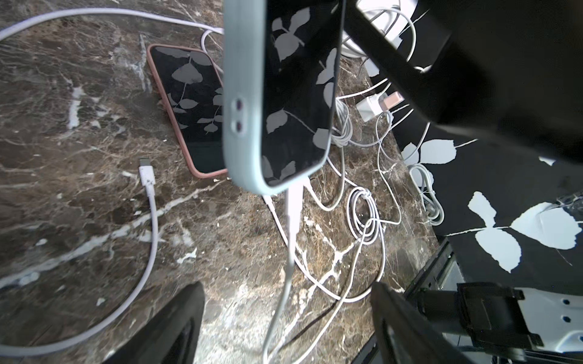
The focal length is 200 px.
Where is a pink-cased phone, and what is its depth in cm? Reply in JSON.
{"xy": [189, 110], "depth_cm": 22.6}
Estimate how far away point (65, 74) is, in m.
0.174
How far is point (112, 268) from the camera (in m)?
0.154
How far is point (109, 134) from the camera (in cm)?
18.0
